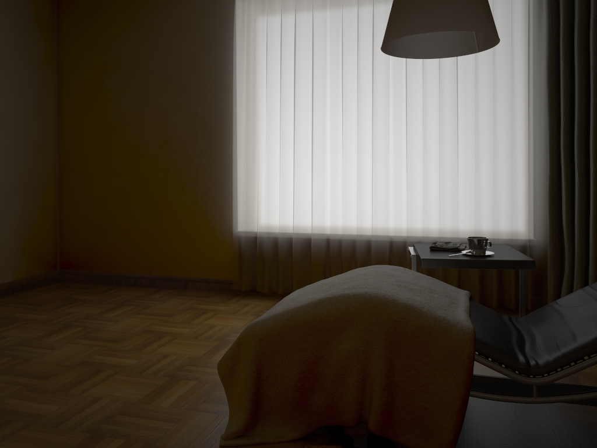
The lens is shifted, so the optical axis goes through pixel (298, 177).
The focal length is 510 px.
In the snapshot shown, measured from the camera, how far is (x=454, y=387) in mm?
1597

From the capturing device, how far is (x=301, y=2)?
3697 mm

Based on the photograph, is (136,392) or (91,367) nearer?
(136,392)

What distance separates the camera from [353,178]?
360 cm

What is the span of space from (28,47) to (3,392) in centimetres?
293

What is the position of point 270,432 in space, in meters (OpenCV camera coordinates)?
(-0.10, 0.88, 1.78)

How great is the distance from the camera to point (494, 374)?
2.33m

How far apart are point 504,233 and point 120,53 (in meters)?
3.24

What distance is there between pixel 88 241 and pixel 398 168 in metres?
2.66

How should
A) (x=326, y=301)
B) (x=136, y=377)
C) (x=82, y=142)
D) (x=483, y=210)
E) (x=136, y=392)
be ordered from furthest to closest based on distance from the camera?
(x=82, y=142), (x=483, y=210), (x=136, y=377), (x=136, y=392), (x=326, y=301)

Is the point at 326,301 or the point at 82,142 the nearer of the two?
the point at 326,301

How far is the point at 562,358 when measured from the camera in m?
1.56

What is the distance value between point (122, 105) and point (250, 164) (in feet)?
4.17

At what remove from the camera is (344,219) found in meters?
3.59

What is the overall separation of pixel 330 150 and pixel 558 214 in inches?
59.1

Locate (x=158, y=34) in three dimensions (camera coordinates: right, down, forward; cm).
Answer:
(-112, -115, 413)

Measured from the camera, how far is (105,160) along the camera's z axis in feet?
14.1

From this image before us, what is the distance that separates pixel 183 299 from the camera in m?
3.75

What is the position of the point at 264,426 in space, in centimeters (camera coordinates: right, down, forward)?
(-12, 87, 180)

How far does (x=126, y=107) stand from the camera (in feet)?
13.9

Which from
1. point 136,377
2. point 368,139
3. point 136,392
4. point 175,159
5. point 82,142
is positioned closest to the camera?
point 136,392

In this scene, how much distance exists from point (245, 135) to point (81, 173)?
158 centimetres

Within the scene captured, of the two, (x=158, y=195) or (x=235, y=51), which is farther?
(x=158, y=195)
